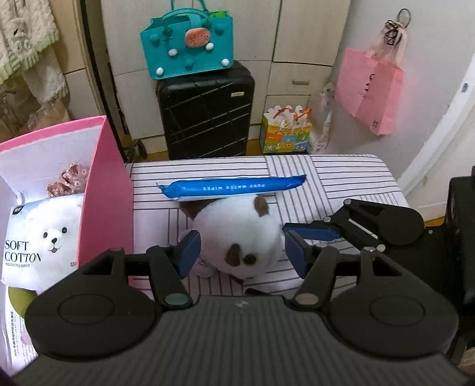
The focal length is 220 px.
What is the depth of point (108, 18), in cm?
55.2
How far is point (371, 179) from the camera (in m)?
0.310
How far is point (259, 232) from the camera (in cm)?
16.6
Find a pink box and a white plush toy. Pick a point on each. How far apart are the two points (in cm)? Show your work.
Pink box: at (52, 148), depth ~ 17.1 cm
White plush toy: at (241, 237), depth ~ 16.0 cm
Gap across the image ~ 21.6 cm
Depth gap = 17.1 - 16.0 = 1.1 cm
Total distance = sqrt(gap across the image**2 + depth gap**2) = sqrt(21.6**2 + 1.1**2) = 21.6 cm
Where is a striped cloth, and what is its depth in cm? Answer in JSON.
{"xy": [335, 178], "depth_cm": 30.3}
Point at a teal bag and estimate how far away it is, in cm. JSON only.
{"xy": [188, 40], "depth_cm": 57.3}
